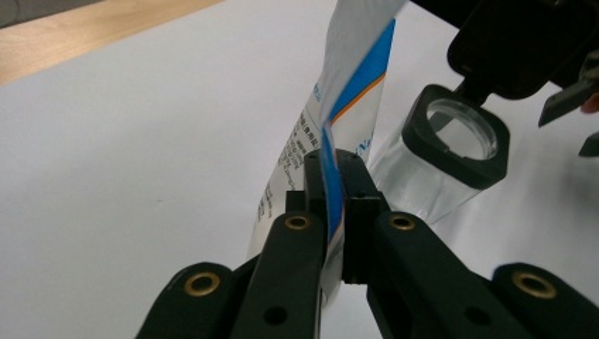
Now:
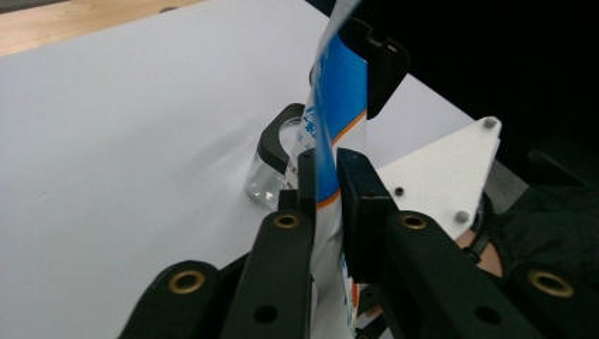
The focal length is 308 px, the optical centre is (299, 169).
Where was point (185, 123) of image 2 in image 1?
[286, 115]
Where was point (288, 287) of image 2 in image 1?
on the gripper
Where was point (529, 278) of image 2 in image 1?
on the gripper
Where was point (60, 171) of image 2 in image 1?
[170, 176]
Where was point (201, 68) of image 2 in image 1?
[287, 54]
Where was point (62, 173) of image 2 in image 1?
[173, 177]
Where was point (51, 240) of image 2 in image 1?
[178, 257]
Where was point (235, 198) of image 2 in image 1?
hidden
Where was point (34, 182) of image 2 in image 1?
[147, 190]
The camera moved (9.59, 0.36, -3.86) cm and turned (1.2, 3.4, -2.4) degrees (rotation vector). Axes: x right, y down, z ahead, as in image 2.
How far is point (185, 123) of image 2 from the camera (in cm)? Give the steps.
Match in image 1: (286, 115)
Lens distortion: small
With the camera's turn undone = (286, 115) rotated by (-1.2, -3.4, 2.4) degrees = (270, 121)
Shift in x = 270 - 185 = 85 px
Pixels from centre = 270 - 299 = -29 px
Depth = (focal length · move right - pixels from centre · move ahead) / shift = (308 · 9.59 - (-29) · (-3.86)) / 85 = (2953.72 - 111.94) / 85 = 2841.78 / 85 = 33.4 cm
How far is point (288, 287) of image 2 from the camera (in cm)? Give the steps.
Match in image 1: it moves with the camera, so can't triangulate
Estimated depth ≈ 5.5 cm
